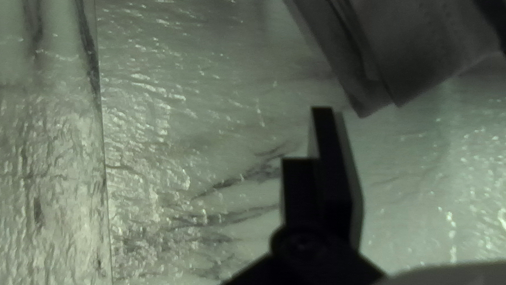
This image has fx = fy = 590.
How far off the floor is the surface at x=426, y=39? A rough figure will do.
1 in
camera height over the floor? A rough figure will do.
8 in
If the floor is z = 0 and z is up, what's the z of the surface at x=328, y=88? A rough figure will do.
0 in
